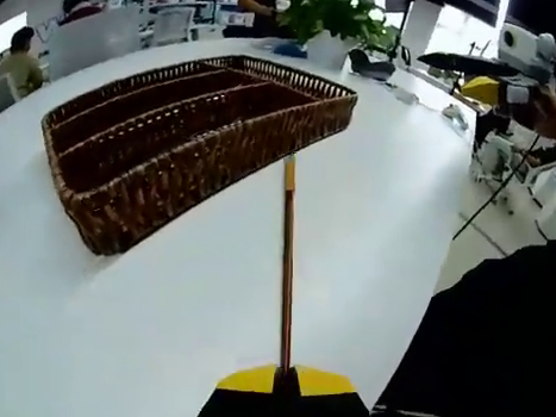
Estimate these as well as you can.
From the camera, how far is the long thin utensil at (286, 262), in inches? 6.4 in
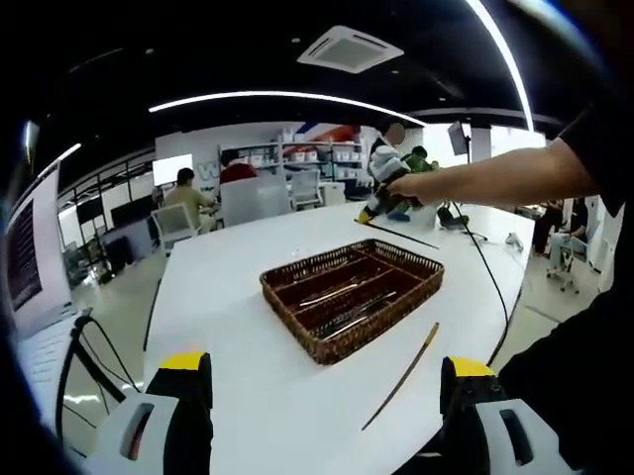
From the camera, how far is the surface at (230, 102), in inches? 121.7 in
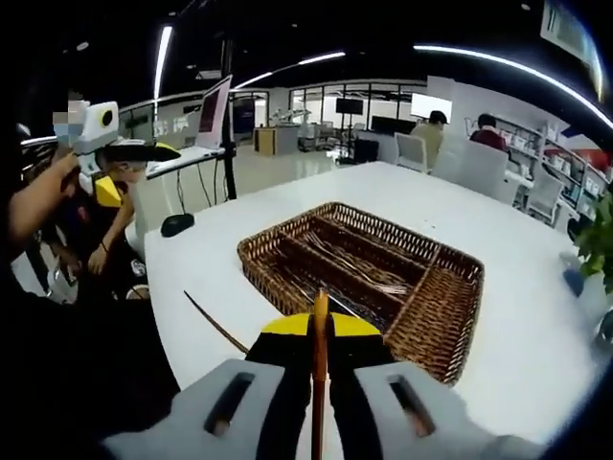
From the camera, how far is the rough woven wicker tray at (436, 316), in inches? 9.3 in
